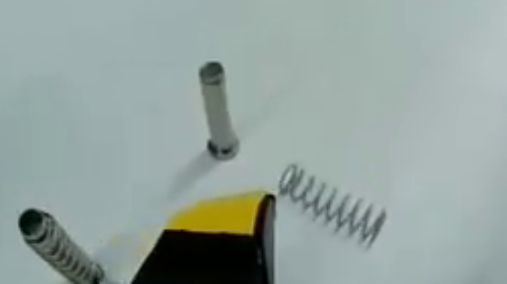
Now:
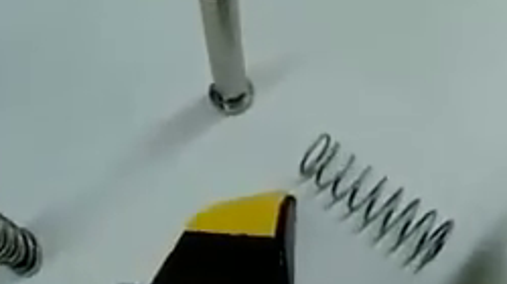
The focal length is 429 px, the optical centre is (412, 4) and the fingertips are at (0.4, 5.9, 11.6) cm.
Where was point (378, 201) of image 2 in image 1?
[333, 206]
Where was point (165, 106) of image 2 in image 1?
[176, 160]
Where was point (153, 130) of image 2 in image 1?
[171, 178]
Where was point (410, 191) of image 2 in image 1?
[355, 197]
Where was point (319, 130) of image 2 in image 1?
[289, 161]
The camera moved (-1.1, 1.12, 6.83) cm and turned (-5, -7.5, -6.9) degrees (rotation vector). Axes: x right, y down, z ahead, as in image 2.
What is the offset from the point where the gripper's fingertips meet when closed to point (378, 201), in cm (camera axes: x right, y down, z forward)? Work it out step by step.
In image 1: (333, 206)
Lens distortion: too large to triangulate
Depth by eye: about 13.0 cm
Right of the camera: about -1.1 cm
Down from the camera: about 6.5 cm
From the fingertips = (right, down, depth) - fingertips = (-1.1, 6.5, 13.0) - (0.4, 5.9, 11.6) = (-1.5, 0.6, 1.4) cm
Between the fingers? maybe
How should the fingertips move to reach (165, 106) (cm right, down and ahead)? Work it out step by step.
In image 1: (176, 160)
Lens distortion: too large to triangulate
Depth by eye: about 13.5 cm
Right of the camera: about -9.0 cm
Down from the camera: about 3.7 cm
From the fingertips = (right, down, depth) - fingertips = (-9.0, 3.7, 13.5) - (0.4, 5.9, 11.6) = (-9.4, -2.2, 1.9) cm
Between the fingers? no
